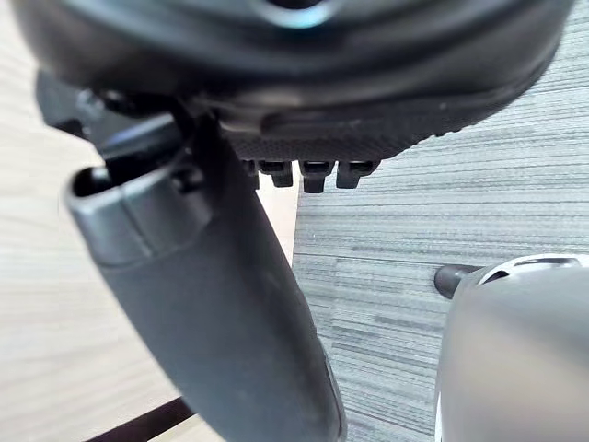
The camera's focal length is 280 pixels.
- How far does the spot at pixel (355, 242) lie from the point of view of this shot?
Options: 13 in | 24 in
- 24 in
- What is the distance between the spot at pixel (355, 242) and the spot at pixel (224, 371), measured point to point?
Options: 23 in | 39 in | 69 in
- 23 in
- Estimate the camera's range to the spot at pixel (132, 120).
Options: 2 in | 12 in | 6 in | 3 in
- 2 in
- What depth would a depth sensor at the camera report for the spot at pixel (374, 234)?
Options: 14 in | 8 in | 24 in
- 24 in
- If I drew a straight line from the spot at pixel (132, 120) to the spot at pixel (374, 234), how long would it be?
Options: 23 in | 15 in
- 23 in
